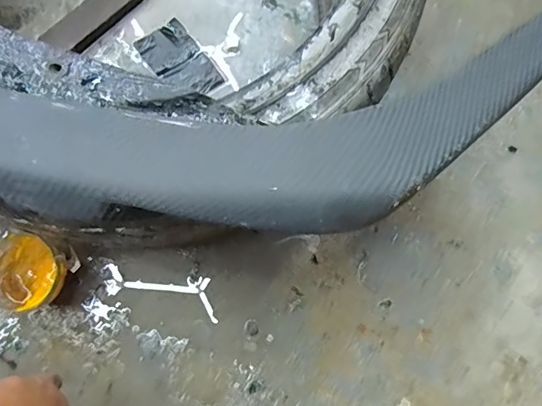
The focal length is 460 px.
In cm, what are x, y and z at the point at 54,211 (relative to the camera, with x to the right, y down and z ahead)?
(-14.2, 0.6, 29.5)

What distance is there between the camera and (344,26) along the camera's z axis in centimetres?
39.0

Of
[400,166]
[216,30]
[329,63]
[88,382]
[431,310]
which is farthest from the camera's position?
[216,30]

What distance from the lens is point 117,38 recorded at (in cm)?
60.4

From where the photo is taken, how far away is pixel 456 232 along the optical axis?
0.598 meters

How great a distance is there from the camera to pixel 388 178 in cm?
31.8

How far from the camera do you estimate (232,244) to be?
55.6 centimetres

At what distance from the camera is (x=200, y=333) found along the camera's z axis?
1.758 feet

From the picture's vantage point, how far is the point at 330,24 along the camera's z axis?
15.50 inches

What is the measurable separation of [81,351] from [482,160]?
55.1 cm

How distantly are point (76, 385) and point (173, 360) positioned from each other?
111mm

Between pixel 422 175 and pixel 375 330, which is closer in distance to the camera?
pixel 422 175

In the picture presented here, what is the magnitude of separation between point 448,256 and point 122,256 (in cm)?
39.8

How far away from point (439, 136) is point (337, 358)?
0.315m

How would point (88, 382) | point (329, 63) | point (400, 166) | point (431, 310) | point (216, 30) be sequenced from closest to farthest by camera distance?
point (400, 166), point (329, 63), point (88, 382), point (431, 310), point (216, 30)

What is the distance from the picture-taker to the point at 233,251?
0.556 metres

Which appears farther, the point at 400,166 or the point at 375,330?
the point at 375,330

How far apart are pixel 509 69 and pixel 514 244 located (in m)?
0.310

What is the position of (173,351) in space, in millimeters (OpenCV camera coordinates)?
(-112, 172, 527)

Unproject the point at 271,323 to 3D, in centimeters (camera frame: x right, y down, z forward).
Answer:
(0.0, 14.3, 54.8)

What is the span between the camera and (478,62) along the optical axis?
0.370 m

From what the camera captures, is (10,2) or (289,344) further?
(10,2)

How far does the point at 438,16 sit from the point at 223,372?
553 mm
